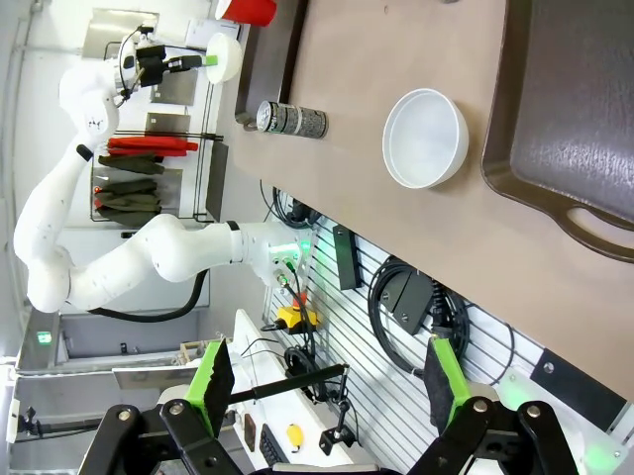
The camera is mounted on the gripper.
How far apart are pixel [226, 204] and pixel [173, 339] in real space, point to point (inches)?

Approximately 86.1 inches.

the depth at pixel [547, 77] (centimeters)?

Approximately 27.6 centimeters.

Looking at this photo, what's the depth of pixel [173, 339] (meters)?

Approximately 4.676 meters.

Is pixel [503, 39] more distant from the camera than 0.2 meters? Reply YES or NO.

YES.

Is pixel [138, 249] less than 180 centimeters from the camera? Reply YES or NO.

YES.

